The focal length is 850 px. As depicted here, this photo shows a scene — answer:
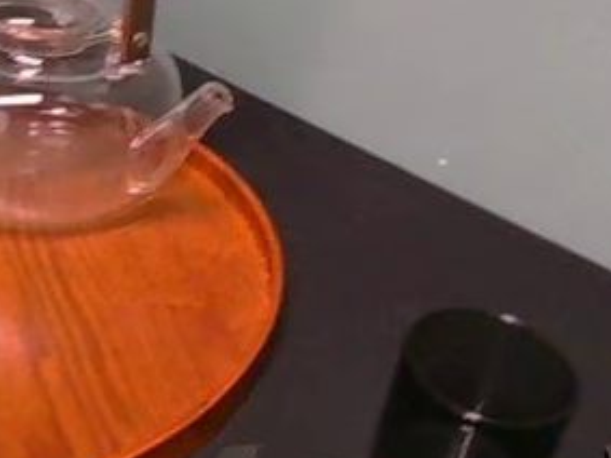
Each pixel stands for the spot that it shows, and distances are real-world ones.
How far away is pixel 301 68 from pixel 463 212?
164 mm

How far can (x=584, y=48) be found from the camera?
46.9 cm

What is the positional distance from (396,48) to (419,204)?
4.16 inches

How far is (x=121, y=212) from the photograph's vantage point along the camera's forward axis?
427mm

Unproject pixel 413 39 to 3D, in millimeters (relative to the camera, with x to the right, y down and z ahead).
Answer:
(69, -121, 538)

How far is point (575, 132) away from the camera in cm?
49.0

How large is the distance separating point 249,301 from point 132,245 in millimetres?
67

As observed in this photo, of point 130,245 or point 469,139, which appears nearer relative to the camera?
point 130,245

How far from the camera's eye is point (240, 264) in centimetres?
42.4

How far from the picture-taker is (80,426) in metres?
0.32

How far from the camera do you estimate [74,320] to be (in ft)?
1.21

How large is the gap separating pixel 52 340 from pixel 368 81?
29.5 centimetres

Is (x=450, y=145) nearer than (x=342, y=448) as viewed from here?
No

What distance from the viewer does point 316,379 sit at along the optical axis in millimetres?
366

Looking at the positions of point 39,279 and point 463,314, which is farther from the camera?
point 39,279

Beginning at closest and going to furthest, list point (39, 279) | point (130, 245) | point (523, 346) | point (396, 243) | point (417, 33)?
point (523, 346) < point (39, 279) < point (130, 245) < point (396, 243) < point (417, 33)

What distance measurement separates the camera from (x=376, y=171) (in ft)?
1.81

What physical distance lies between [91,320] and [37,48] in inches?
4.92

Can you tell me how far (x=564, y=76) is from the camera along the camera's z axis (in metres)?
0.48

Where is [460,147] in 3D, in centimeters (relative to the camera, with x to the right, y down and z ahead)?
(10.1, -5.2, 54.2)

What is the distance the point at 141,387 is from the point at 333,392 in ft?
0.26

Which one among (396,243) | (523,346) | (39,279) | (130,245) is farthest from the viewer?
(396,243)

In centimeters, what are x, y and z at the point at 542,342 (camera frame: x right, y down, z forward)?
(9.1, 4.4, 32.0)
